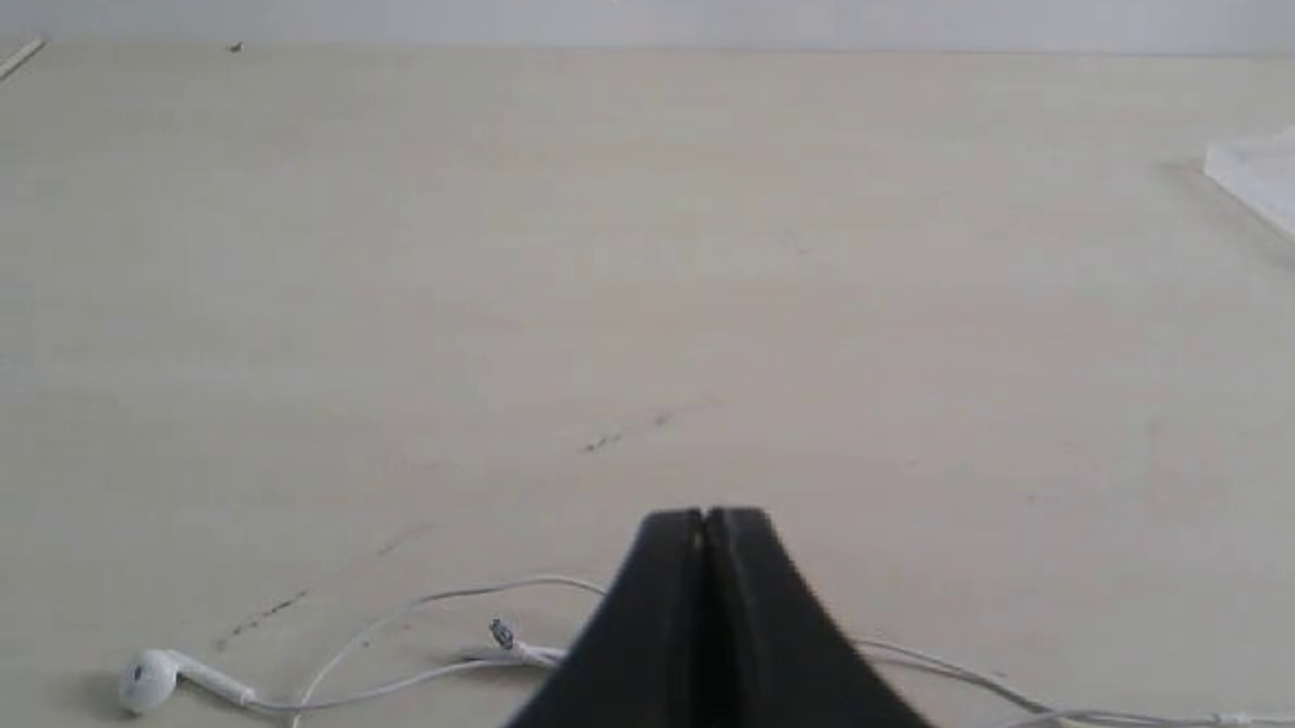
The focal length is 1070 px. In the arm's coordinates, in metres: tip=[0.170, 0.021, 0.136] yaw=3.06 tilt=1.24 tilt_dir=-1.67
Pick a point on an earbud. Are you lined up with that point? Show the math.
Earbud: at (146, 683)
Where the gripper would land, going straight down: below the picture
Offset right in the picture ~ -0.140 m
Offset up in the picture ~ 0.090 m
Picture right, in the arm's axes = (cos(yaw), sin(yaw)) = (cos(3.06), sin(3.06)) = (-0.997, 0.082)
Picture up, in the arm's axes = (-sin(yaw), cos(yaw)) = (-0.082, -0.997)
Move = offset right * picture right + offset up * picture up = -0.140 * (-0.997, 0.082) + 0.090 * (-0.082, -0.997) = (0.132, -0.101) m
New position = tip + move = (0.170, 0.021) + (0.132, -0.101) = (0.302, -0.080) m
Distance to move = sqrt(0.132**2 + (-0.101)**2) = 0.166 m
Lined up (within 0.02 m)? 0.166 >= 0.02, so no
